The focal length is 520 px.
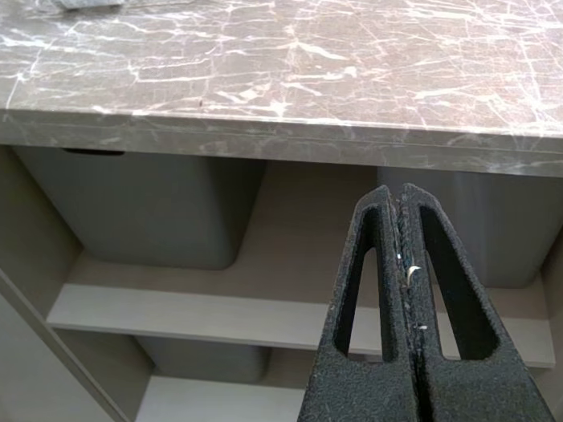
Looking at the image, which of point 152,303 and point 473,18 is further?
point 152,303

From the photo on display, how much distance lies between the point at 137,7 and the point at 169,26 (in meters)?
0.051

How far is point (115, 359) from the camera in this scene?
0.934 m

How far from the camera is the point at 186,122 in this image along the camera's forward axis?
374 mm

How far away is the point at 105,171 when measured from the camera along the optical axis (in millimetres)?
633

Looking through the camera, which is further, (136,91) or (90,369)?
(90,369)

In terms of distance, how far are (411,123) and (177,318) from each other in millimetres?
499

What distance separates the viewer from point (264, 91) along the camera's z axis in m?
0.382

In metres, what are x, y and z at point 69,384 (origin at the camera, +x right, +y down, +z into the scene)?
(-0.333, 0.277, 0.873)

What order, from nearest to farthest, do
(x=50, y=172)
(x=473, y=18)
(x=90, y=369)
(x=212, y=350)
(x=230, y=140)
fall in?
(x=230, y=140), (x=473, y=18), (x=50, y=172), (x=90, y=369), (x=212, y=350)

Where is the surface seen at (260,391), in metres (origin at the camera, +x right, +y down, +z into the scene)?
(-0.039, 0.363, 1.051)

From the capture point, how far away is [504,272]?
665mm

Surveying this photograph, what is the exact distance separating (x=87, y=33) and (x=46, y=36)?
0.110ft

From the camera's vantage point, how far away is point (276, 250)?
794 mm

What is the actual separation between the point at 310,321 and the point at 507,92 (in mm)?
443

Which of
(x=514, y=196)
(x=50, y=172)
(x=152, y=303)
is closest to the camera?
(x=514, y=196)

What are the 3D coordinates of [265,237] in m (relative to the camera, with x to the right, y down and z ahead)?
(-0.022, 0.040, 0.813)

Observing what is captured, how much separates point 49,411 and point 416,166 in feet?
2.931

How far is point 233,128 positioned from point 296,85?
0.058m

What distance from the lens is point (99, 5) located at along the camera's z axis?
49.1 cm

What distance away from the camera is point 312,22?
446 mm

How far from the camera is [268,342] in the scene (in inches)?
27.39

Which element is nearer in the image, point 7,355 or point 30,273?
point 30,273
